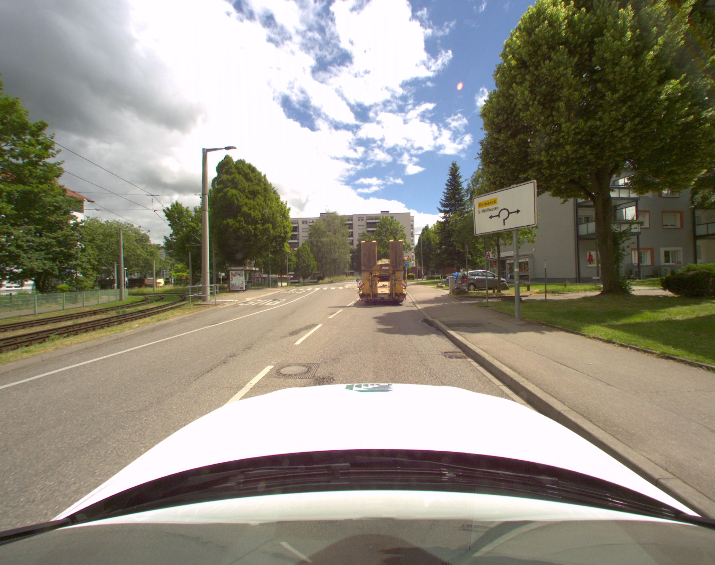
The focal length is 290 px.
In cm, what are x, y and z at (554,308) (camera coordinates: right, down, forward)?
(702, 90, 1011)

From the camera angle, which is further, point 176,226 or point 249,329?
point 176,226

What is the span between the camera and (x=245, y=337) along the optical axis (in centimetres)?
762

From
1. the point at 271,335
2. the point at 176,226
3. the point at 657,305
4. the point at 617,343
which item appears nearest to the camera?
the point at 617,343

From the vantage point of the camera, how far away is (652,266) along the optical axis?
965 inches

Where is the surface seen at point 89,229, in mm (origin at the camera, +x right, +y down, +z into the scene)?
(-22736, -4474, 24999)

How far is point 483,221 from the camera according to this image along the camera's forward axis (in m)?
9.07

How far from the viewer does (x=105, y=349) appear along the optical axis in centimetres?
668

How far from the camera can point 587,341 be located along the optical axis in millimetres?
5731

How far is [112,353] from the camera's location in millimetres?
6183

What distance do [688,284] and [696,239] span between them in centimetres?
2378

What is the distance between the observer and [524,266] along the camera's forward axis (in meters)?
33.8

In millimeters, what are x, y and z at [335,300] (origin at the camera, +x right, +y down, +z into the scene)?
(-1382, 1153, 18679)

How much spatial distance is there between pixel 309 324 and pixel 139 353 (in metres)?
4.46

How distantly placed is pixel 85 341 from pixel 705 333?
42.6ft

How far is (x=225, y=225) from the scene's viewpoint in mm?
27513

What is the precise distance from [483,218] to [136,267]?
9494 centimetres

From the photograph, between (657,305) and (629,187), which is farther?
(629,187)

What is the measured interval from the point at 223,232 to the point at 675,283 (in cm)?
3182

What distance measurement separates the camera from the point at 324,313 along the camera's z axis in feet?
40.4

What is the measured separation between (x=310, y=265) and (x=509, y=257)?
1908 inches

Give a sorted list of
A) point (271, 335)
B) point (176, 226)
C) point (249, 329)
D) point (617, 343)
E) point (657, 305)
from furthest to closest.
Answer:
1. point (176, 226)
2. point (657, 305)
3. point (249, 329)
4. point (271, 335)
5. point (617, 343)

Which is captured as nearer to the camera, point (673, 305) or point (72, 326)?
point (673, 305)
